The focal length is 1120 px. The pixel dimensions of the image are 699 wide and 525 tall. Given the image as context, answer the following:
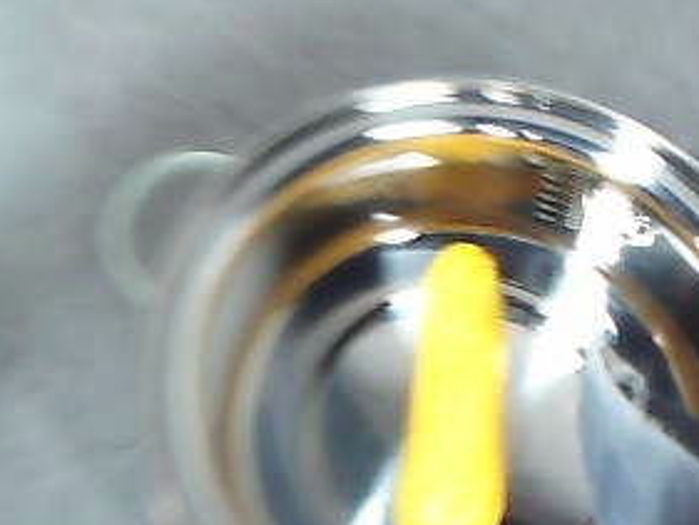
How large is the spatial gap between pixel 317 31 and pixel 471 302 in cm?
21.8

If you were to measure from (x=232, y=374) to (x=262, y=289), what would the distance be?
4.0cm

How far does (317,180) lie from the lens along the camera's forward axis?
449 millimetres

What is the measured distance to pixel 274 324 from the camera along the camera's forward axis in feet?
1.557

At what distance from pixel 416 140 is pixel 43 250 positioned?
0.227 meters

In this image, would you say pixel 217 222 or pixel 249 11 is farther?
pixel 249 11

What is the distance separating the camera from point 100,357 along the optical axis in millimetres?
551

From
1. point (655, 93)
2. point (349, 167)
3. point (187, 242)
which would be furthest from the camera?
point (655, 93)

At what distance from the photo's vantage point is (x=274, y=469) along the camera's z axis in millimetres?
467

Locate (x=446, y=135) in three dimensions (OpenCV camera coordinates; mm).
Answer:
(39, -51, 451)

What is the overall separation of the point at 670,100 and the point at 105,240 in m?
0.302

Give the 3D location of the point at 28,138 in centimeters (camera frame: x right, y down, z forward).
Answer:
(-17.6, -6.8, 60.4)

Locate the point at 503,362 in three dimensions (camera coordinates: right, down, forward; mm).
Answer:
(68, 44, 510)

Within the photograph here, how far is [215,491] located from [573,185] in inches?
7.12

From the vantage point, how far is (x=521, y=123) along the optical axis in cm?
43.6

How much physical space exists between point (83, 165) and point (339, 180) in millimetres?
197

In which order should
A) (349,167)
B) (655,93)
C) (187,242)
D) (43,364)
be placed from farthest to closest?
(655,93) → (43,364) → (349,167) → (187,242)

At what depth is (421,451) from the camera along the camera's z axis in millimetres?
443

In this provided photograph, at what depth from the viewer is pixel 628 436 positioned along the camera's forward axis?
0.120 m

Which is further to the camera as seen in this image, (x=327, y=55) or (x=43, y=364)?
(x=327, y=55)

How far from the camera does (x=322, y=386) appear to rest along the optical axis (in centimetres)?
49.2

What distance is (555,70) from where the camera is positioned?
0.601 metres
